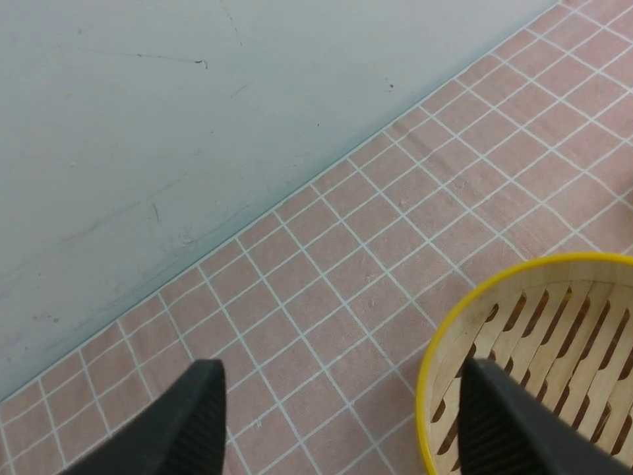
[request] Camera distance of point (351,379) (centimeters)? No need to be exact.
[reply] Looks like 50 cm.
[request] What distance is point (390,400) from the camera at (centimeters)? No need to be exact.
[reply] The depth is 48 cm.
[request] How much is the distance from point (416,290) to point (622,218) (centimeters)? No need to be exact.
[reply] Straight line: 18 cm.
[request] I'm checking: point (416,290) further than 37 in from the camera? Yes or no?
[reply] no
